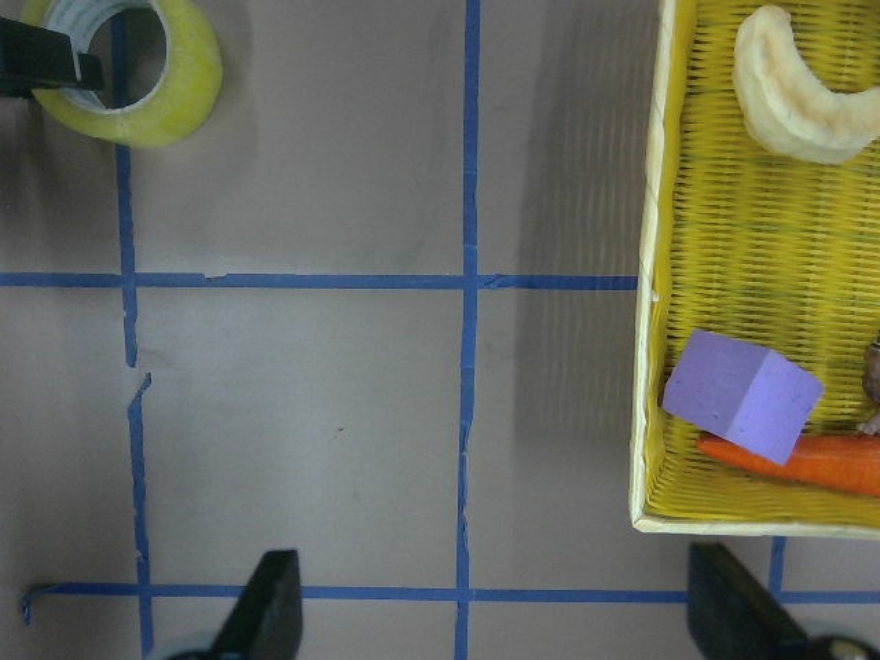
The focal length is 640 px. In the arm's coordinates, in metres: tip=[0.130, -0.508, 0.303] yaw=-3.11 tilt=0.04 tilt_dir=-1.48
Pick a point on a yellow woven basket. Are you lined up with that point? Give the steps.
Yellow woven basket: at (762, 241)
Spot straight below the gripper: (464, 383)
Gap right in the image ≈ 0.208 m
Gap up in the image ≈ 0.096 m
Image right, in the arm's axes = (cos(yaw), sin(yaw)) = (cos(-3.11), sin(-3.11)) = (-1.000, -0.032)
Image up, in the arm's axes = (-sin(yaw), cos(yaw)) = (0.032, -1.000)
Move = gap right * image right + gap up * image up = 0.208 * (-1.000, -0.032) + 0.096 * (0.032, -1.000) = (-0.205, -0.103) m
New position = tip + move = (0.130, -0.508) + (-0.205, -0.103) = (-0.075, -0.611) m
Distance to move = sqrt((-0.205)^2 + (-0.103)^2) = 0.229 m
Lined up (within 0.02 m)? 0.229 >= 0.02, so no
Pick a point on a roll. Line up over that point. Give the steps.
Roll: at (179, 103)
Spot straight below the gripper: (464, 383)
Gap right in the image ≈ -0.175 m
Gap up in the image ≈ 0.187 m
Image right, in the arm's axes = (cos(yaw), sin(yaw)) = (cos(-3.11), sin(-3.11)) = (-1.000, -0.032)
Image up, in the arm's axes = (-sin(yaw), cos(yaw)) = (0.032, -1.000)
Move = gap right * image right + gap up * image up = -0.175 * (-1.000, -0.032) + 0.187 * (0.032, -1.000) = (0.181, -0.181) m
New position = tip + move = (0.130, -0.508) + (0.181, -0.181) = (0.311, -0.689) m
Distance to move = sqrt(0.181^2 + (-0.181)^2) = 0.256 m
Lined up to begin with (within 0.02 m)? 0.256 >= 0.02, so no
